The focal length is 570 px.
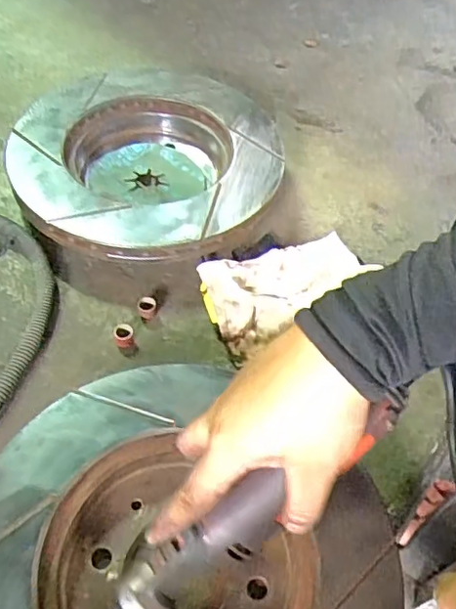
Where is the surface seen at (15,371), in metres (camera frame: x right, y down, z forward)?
(-0.164, 0.052, 0.440)

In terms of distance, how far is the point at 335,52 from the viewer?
29.27 inches

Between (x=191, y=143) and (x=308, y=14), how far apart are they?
1.118 ft

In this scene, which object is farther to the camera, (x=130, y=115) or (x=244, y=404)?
(x=130, y=115)

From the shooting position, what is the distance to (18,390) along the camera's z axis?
435 millimetres

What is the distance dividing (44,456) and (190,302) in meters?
0.19

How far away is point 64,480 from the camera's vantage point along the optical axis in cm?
35.0

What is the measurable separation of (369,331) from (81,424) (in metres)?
0.20

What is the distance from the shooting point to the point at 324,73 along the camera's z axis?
0.72 metres

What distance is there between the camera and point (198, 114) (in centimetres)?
59.6

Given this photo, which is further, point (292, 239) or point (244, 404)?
point (292, 239)

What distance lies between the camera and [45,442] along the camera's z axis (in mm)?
363

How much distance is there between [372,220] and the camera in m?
0.57

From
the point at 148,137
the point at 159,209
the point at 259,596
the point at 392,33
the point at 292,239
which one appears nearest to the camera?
the point at 259,596

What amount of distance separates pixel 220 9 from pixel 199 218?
434mm

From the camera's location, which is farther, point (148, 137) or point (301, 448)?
point (148, 137)

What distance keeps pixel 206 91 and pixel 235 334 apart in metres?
0.28

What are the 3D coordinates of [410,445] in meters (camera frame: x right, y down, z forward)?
(0.137, 0.106, 0.425)

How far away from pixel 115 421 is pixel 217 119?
1.137ft

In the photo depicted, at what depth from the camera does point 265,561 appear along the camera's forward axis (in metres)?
0.36

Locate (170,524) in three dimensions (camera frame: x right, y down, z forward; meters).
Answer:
(-0.031, 0.117, 0.303)

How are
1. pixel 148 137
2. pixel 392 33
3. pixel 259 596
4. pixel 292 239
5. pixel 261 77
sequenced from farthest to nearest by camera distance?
pixel 392 33 > pixel 261 77 > pixel 148 137 > pixel 292 239 > pixel 259 596

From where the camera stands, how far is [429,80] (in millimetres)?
719
